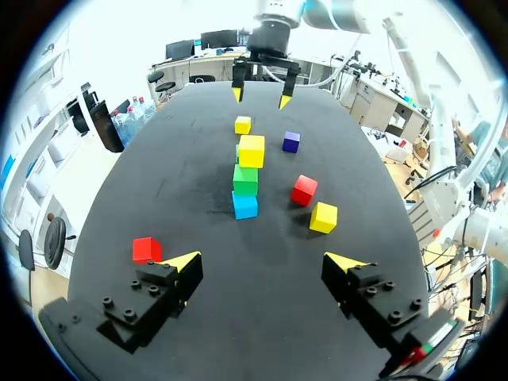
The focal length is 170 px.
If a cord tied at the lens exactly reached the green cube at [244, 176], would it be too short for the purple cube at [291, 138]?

Yes.

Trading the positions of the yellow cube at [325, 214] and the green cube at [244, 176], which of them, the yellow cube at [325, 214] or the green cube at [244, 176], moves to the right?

The green cube.

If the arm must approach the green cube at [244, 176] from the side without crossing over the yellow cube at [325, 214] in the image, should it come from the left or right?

Left.

